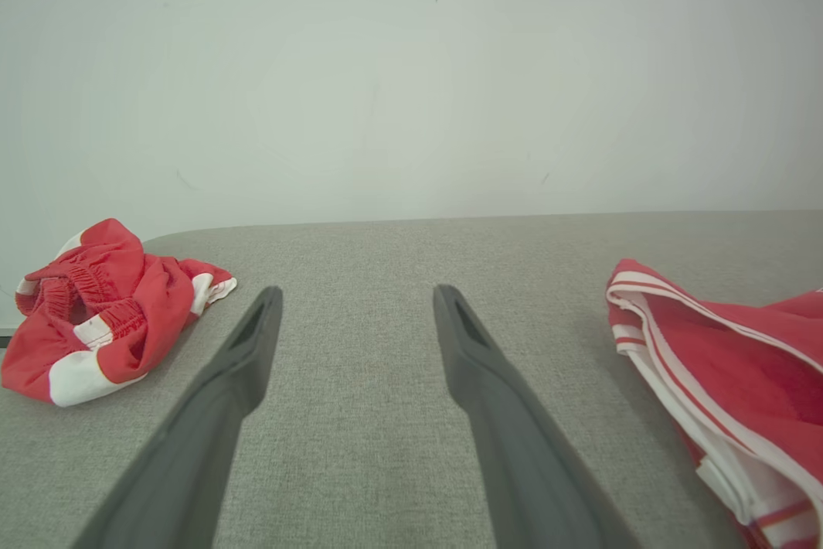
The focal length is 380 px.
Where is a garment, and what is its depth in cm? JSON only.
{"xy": [100, 291], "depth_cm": 30.2}
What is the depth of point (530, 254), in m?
0.347
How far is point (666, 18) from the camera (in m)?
0.481
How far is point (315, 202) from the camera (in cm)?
62.7
